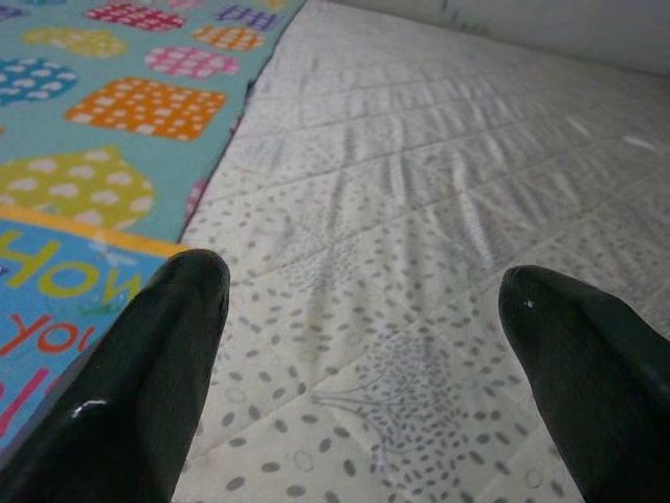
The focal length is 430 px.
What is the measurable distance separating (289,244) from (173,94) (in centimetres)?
29.6

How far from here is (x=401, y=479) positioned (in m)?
0.217

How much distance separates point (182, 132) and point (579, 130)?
2.112 feet

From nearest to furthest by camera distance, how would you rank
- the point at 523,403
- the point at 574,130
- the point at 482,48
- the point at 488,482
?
the point at 488,482 → the point at 523,403 → the point at 574,130 → the point at 482,48

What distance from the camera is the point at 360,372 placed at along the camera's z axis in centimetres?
26.3

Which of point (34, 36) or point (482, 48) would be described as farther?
point (482, 48)

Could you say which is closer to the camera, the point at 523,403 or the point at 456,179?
the point at 523,403

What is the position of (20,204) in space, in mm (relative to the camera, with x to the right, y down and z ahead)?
(-237, -37, 316)

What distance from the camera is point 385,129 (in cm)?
56.3

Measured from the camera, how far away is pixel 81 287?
260 millimetres

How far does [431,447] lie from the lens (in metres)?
0.233

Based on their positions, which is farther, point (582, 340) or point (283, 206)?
point (283, 206)

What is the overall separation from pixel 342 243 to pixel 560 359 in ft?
0.937

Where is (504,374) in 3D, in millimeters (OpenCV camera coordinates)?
(111, 80, 282)

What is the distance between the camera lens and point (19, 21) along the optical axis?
595mm

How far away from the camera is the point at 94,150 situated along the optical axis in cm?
39.0

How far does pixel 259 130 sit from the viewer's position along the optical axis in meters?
0.494

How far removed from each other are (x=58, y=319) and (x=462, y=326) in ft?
0.848

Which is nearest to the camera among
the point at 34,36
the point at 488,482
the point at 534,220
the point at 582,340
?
the point at 582,340

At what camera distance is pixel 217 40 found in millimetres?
710

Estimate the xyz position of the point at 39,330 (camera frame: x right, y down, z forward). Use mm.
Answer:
(-161, 41, 229)

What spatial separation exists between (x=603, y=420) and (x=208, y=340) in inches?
2.84

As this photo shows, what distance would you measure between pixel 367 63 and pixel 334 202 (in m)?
0.491
